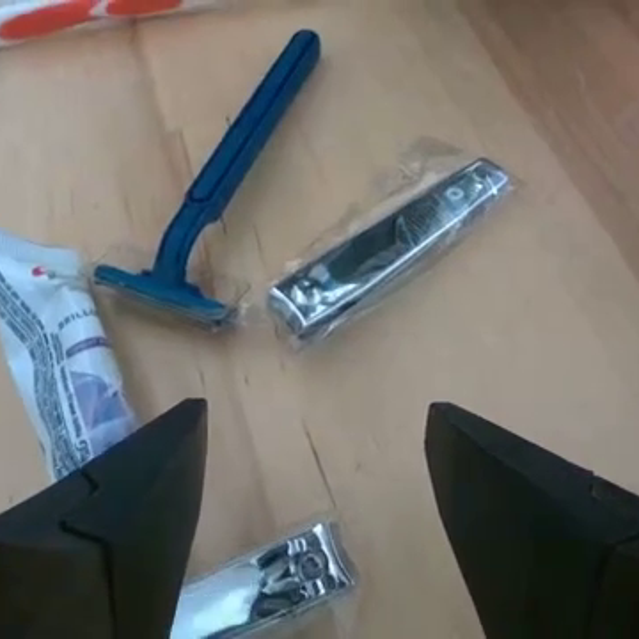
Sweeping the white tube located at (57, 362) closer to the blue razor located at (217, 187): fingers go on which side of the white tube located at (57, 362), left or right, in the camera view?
left

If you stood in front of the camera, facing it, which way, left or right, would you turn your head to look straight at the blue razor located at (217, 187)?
right

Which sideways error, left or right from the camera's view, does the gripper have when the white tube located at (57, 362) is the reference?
right

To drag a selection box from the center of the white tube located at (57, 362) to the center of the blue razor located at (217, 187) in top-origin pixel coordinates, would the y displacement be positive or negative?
negative

